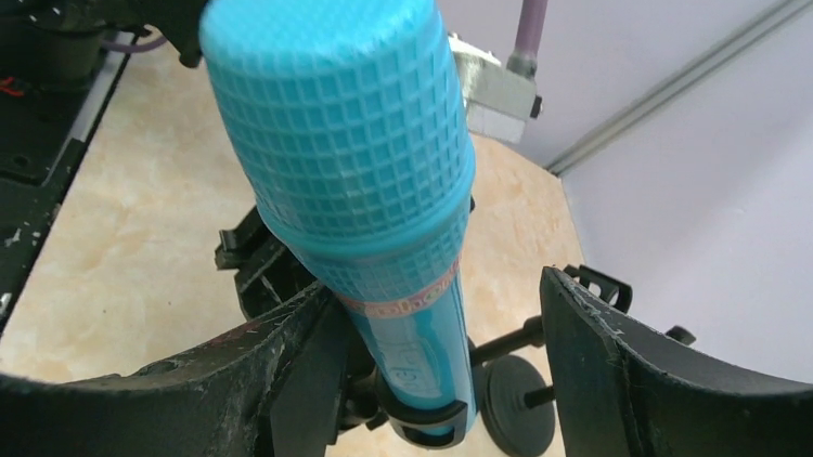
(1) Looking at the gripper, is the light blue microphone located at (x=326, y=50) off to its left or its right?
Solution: Left
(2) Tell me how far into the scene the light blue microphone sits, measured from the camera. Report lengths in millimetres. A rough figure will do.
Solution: Approximately 62 mm
